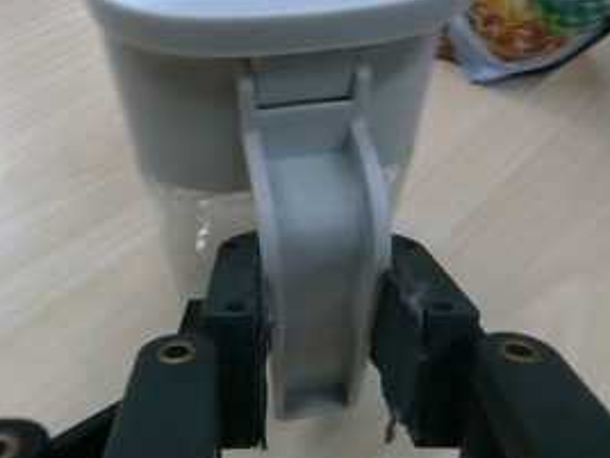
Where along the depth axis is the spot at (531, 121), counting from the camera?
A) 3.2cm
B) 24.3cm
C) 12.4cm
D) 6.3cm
B) 24.3cm

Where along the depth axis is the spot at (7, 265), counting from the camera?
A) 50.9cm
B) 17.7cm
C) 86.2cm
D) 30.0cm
B) 17.7cm

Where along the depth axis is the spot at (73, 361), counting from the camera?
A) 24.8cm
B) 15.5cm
B) 15.5cm

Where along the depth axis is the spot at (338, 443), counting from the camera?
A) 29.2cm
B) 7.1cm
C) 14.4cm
C) 14.4cm

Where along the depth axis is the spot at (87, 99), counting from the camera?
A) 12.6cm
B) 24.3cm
B) 24.3cm

